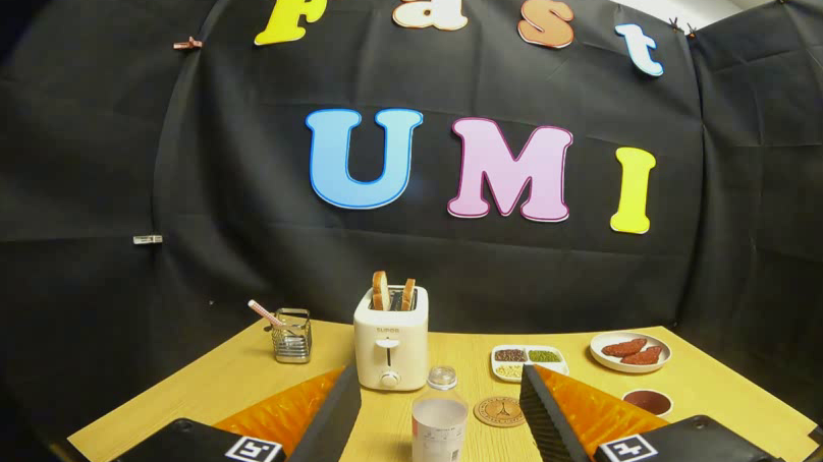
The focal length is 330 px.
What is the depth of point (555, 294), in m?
0.925
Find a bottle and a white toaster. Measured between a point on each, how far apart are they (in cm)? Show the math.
Bottle: pixel (441, 407), depth ≈ 28.9 cm
White toaster: pixel (391, 334), depth ≈ 48.4 cm
Offset across the image ≈ 8.2 cm
Depth offset = 48.4 - 28.9 = 19.5 cm
Total distance = √(offset across the image² + depth offset²) = √(8.2² + 19.5²) = 21.2 cm
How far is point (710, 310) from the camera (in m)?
0.922
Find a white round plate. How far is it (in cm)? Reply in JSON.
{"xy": [604, 339], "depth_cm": 70.8}
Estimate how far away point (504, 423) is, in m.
0.424
